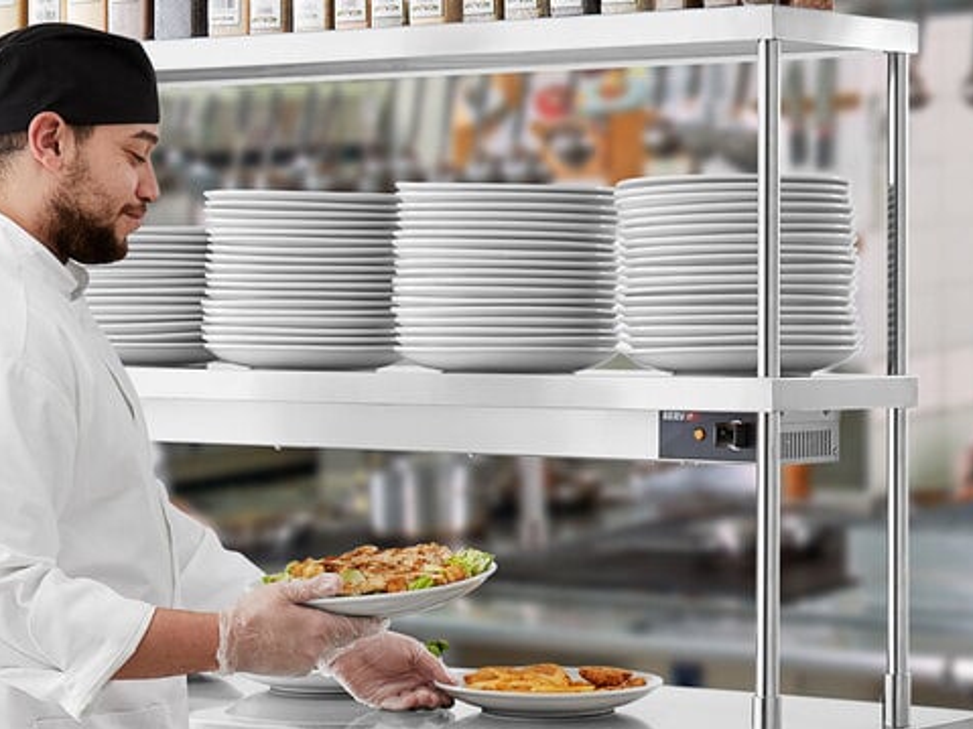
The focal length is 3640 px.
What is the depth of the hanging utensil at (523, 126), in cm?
859.4
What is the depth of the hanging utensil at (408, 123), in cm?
890.4
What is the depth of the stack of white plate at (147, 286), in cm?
492.8
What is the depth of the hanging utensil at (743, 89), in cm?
814.2
